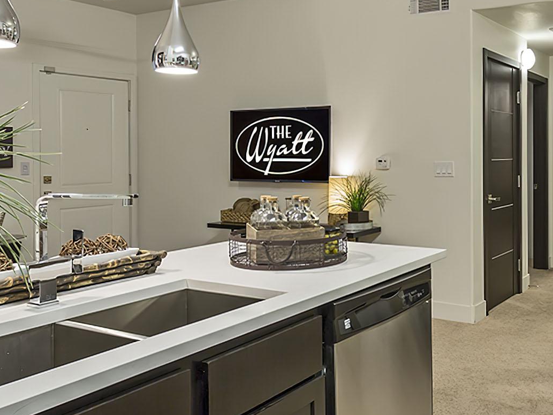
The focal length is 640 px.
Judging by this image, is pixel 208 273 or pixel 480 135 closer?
pixel 208 273

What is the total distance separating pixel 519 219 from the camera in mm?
5698

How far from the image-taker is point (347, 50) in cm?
537

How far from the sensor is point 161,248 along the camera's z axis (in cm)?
717

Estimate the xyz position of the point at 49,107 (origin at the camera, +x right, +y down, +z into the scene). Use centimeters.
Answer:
(-201, -94, 637)

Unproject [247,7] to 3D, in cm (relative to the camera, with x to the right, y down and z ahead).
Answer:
(-25, -190, 611)

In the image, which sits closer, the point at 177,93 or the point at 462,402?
the point at 462,402

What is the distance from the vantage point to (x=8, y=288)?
1.83m

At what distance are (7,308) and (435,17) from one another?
13.0 feet

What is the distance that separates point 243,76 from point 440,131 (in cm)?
218

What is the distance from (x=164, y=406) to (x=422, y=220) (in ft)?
12.7

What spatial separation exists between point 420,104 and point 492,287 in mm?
1640

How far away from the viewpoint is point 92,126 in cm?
678

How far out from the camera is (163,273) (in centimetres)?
217

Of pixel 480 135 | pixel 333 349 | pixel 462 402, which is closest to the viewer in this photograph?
pixel 333 349

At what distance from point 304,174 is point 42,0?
284 centimetres

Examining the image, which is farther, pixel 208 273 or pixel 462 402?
pixel 462 402

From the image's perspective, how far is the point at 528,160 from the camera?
6.10 metres

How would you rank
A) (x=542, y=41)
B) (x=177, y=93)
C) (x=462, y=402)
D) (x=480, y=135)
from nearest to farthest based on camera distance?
(x=462, y=402) → (x=480, y=135) → (x=542, y=41) → (x=177, y=93)

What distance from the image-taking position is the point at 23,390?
1205mm

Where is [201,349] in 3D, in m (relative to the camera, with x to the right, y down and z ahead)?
(-0.15, 0.31, 1.50)

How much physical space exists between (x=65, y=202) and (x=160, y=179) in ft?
3.29

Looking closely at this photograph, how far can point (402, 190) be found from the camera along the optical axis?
16.8 ft
